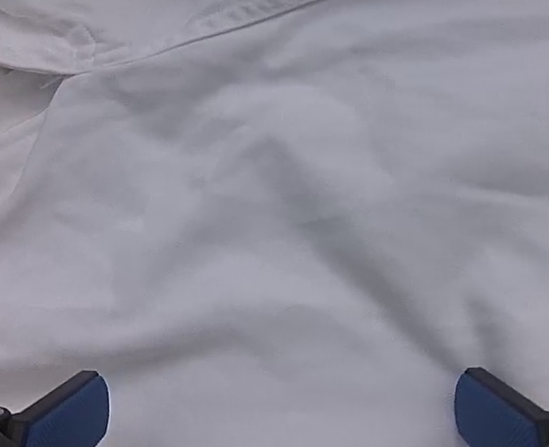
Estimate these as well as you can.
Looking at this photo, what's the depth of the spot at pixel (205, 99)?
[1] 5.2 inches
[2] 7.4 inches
2
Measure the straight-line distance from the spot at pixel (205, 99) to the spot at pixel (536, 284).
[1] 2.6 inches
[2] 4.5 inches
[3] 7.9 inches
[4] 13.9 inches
2
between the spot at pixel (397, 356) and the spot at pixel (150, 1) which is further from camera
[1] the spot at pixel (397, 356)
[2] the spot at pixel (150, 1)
2
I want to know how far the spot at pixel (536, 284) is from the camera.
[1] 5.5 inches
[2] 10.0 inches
1
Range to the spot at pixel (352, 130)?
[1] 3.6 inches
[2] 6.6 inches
2
